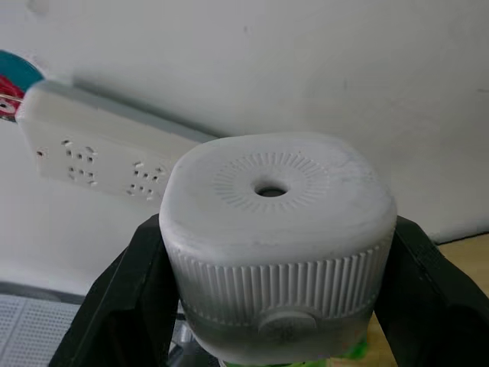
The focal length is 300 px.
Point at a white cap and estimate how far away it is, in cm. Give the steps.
Position in the image: (277, 222)
Endpoints: (170, 256), (391, 240)
Apparent size = √((391 - 170)² + (256 - 240)²) = 222 px
Actual size ≈ 5.0 cm
Depth = focal length × actual size / apparent size = 300 × 5.0 / 222 = 6.8 cm
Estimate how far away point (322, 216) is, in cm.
6.6
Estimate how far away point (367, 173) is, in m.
0.079
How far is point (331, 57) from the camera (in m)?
0.134
